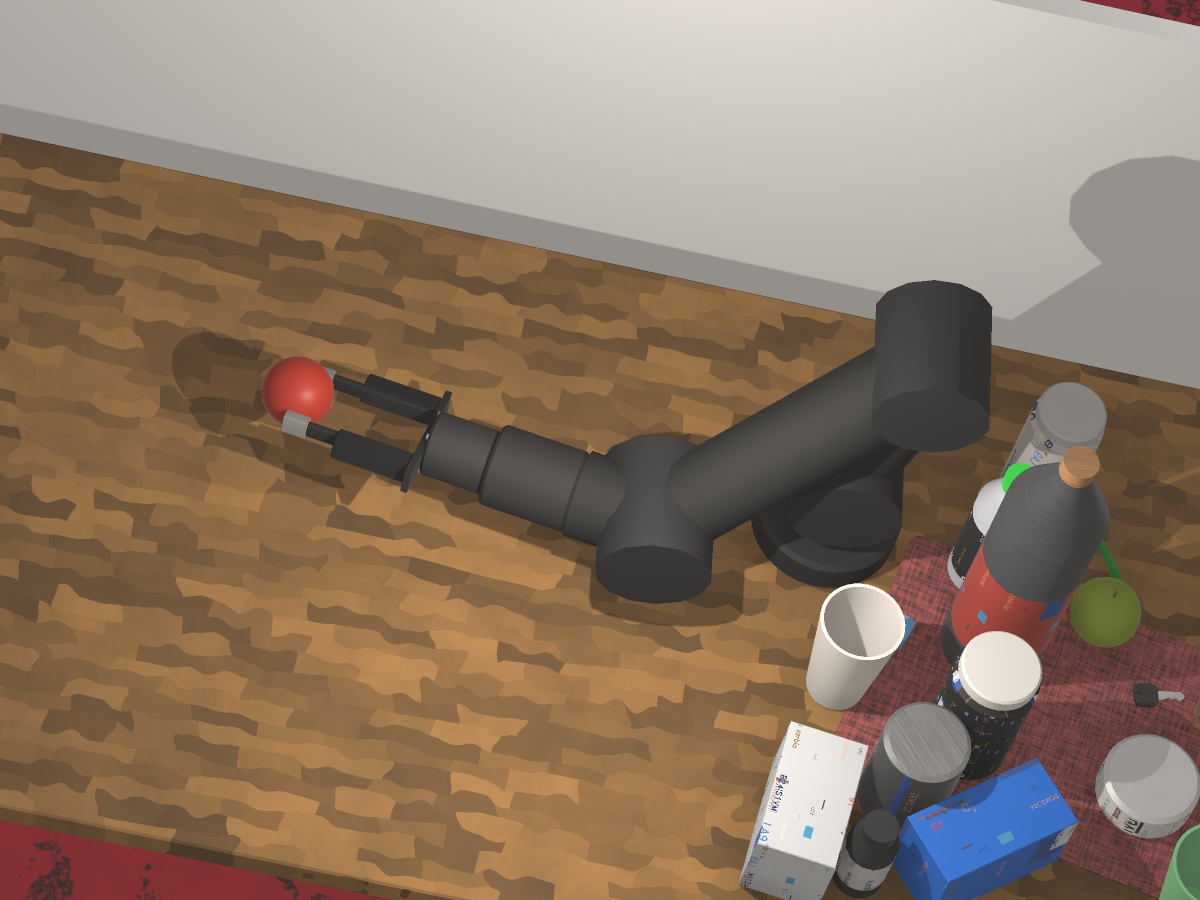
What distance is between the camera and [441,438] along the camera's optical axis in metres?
3.976

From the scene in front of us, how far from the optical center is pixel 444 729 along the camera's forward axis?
3.979 meters

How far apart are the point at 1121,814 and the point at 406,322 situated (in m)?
0.755

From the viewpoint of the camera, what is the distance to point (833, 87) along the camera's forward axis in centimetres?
413.1

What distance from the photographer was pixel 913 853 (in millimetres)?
3936

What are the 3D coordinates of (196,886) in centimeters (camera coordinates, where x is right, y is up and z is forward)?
(-41.1, -44.4, 486.3)

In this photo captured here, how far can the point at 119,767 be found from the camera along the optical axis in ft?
12.831

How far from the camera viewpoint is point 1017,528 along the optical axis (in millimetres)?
3890

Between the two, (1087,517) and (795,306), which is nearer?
(1087,517)

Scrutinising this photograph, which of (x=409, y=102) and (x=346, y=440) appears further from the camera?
(x=409, y=102)

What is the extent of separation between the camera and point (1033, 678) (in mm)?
3930

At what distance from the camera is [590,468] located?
3.965m

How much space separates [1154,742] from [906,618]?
0.235 metres

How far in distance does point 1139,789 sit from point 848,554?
12.56 inches

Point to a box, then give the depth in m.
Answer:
[985,836], 3.923 m

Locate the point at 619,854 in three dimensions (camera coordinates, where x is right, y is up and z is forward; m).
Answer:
(0.016, -0.334, 3.947)

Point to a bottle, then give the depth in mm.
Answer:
[867, 854], 3904 mm

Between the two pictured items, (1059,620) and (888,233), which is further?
(888,233)

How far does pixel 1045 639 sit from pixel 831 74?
0.522m
